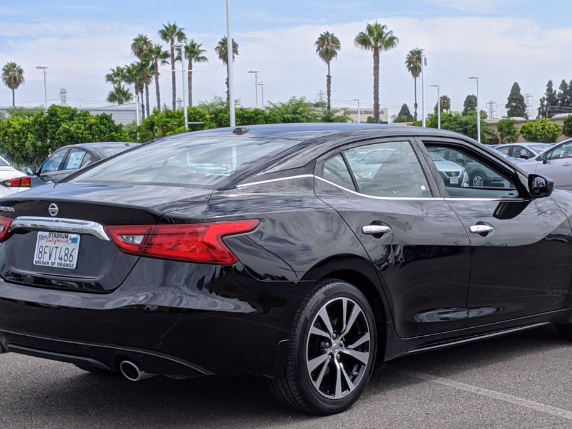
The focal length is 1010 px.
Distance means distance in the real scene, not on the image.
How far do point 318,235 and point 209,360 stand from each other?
84 centimetres

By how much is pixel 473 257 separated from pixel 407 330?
26.1 inches

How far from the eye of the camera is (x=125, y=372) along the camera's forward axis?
4.72 metres

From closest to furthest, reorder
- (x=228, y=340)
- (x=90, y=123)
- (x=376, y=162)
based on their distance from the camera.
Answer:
(x=228, y=340) < (x=376, y=162) < (x=90, y=123)

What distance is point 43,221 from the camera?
498 cm

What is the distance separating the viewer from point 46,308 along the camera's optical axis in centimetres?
480

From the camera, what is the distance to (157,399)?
5461 mm

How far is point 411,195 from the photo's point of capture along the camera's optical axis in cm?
566

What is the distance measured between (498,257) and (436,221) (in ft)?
1.92

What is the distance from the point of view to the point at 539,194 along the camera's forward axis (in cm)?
641

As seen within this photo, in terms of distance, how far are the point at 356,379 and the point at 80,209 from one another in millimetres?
1647

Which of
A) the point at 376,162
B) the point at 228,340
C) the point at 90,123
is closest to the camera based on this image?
the point at 228,340

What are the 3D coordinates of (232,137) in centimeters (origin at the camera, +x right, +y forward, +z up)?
(-31, 579, 44)

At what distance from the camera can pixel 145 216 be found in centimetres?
464

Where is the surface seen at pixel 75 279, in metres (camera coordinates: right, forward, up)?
(-1.00, 4.78, -0.31)

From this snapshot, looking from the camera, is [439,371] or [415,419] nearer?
[415,419]

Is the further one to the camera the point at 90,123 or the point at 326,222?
the point at 90,123

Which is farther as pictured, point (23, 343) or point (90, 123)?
point (90, 123)

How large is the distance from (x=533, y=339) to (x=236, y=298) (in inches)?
126

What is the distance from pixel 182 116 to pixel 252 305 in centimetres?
4702

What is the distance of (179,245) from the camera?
181 inches

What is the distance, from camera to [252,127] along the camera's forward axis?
6033 mm

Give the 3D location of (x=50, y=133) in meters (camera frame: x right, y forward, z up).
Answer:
(-12.73, 54.52, 4.35)
